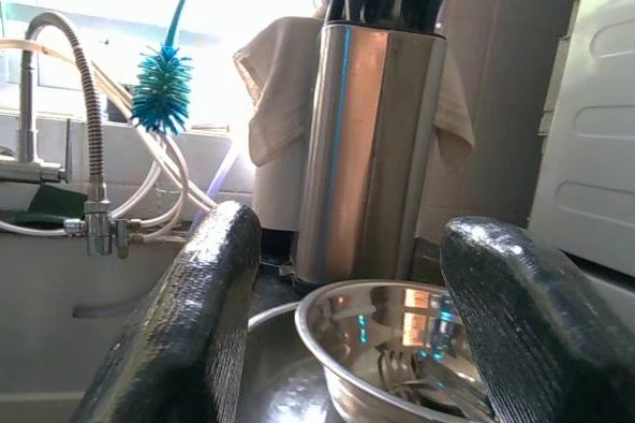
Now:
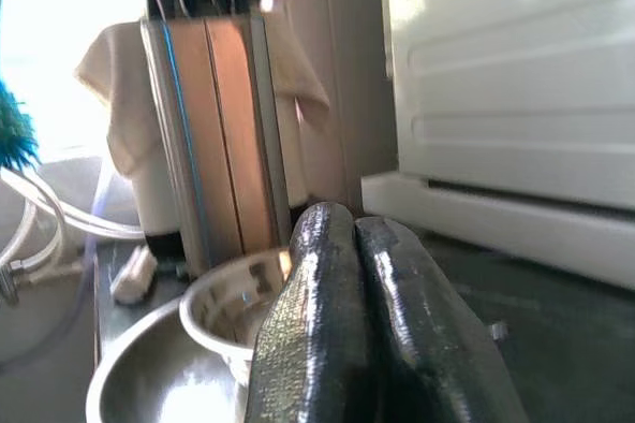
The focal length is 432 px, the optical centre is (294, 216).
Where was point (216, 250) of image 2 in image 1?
[328, 263]
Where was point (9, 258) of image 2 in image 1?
[124, 213]
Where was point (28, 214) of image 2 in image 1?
[151, 177]
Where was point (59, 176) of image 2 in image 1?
[188, 149]
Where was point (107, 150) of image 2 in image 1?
[245, 137]
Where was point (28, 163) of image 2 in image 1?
[174, 131]
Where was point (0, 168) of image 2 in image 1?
[149, 128]
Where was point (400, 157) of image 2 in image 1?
[532, 219]
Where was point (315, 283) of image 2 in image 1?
moved
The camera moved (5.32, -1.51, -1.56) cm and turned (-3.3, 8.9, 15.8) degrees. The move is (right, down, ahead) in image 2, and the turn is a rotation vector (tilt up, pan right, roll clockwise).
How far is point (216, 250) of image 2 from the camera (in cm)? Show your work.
Match in image 1: (328, 263)
Lens distortion: small
Without the rotation = (328, 263) rotated by (3.3, -8.9, -15.8) degrees = (270, 236)
Disparity in x = 270 − 216 = 54 px
Pixels from centre = 270 − 294 = -24 px
Depth = (focal length × move right − pixels from centre × move ahead) / disparity = (432 × 5.32 − (-24) × (-1.56)) / 54 = (2298.24 − 37.44) / 54 = 2260.8 / 54 = 41.9 cm
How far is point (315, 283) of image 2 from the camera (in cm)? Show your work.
Match in image 1: it moved, so can't triangulate
Depth by eye ≈ 6.5 cm
